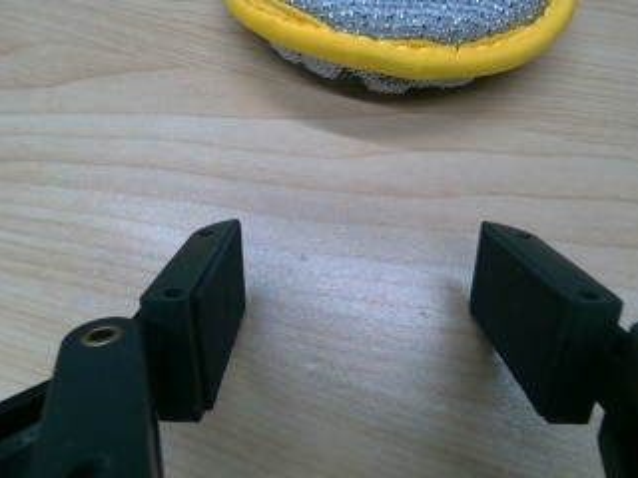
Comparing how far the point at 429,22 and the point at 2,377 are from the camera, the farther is the point at 429,22.
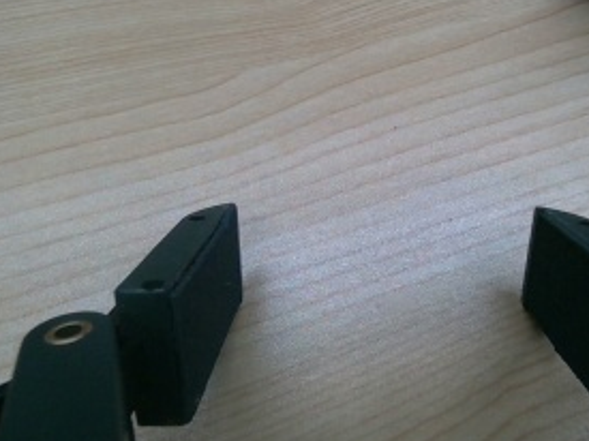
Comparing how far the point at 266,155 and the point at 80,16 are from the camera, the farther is the point at 80,16.
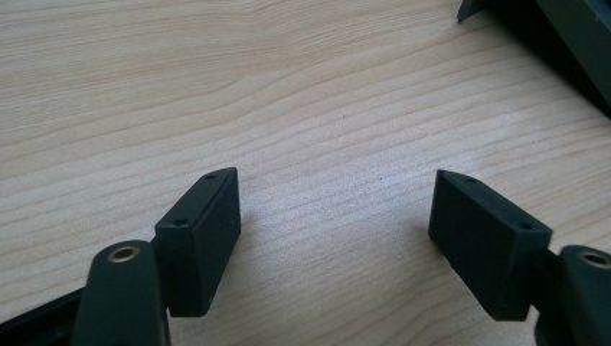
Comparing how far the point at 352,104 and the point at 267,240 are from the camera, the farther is the point at 352,104.
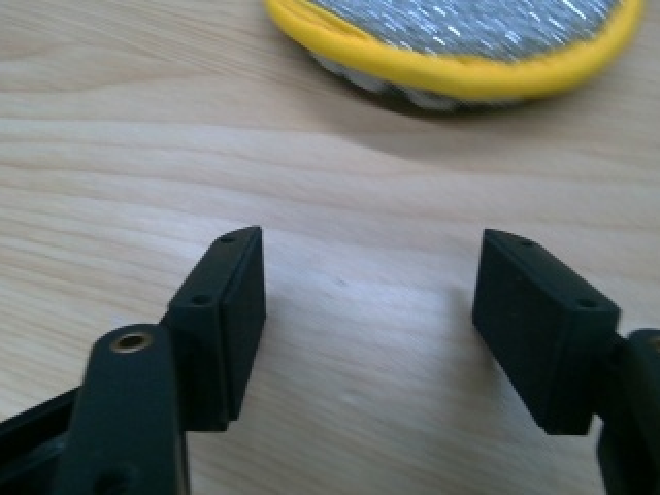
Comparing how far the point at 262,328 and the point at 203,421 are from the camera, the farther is the point at 262,328.
